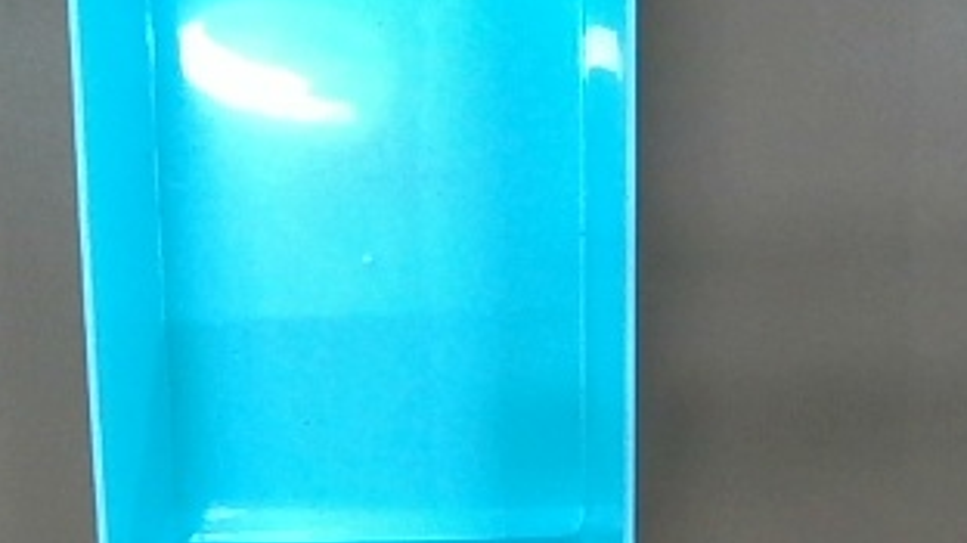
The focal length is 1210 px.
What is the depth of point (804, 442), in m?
0.646
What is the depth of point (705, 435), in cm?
64.3
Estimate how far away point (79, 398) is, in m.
0.629
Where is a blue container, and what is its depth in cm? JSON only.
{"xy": [354, 128], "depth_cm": 61.6}
